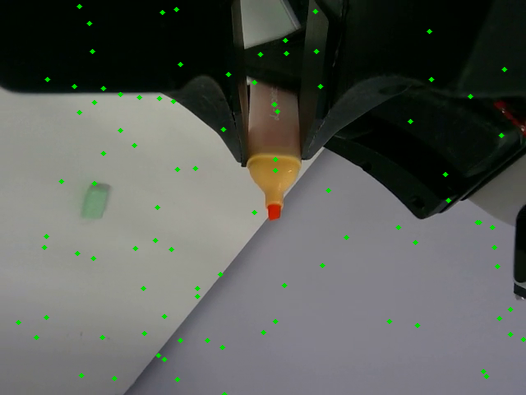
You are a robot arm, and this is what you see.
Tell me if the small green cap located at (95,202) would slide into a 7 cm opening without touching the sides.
Yes
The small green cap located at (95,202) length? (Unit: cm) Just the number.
4.7
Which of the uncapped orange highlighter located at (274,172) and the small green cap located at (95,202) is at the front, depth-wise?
uncapped orange highlighter
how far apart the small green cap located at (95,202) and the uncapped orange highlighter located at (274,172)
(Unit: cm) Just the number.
33.5
